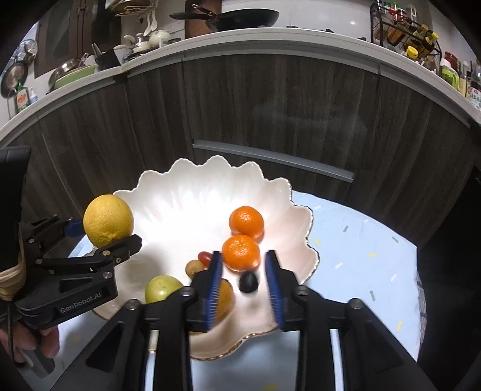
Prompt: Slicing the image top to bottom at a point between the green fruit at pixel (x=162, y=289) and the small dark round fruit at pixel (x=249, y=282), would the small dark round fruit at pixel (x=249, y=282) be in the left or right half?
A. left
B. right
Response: B

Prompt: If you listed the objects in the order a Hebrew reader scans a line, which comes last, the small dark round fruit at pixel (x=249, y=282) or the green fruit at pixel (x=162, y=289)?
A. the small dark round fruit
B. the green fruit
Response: B

